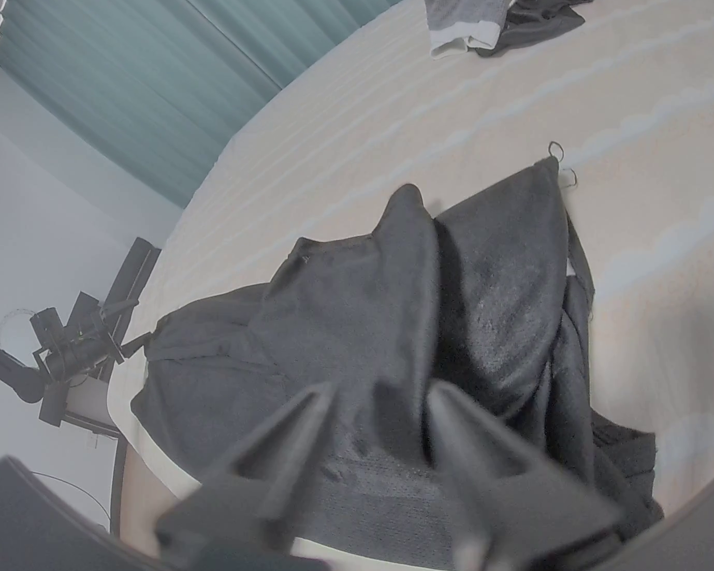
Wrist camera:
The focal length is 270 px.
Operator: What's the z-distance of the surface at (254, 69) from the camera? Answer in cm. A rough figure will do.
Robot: 122 centimeters
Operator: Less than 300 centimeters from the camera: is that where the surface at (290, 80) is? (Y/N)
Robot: Y
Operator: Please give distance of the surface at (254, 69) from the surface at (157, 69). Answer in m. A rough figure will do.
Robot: 0.69 meters
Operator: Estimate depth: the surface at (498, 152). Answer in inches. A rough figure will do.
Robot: 6 inches
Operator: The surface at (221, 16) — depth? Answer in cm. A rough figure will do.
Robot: 92 centimeters
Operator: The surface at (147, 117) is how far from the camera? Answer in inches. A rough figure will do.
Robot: 56 inches
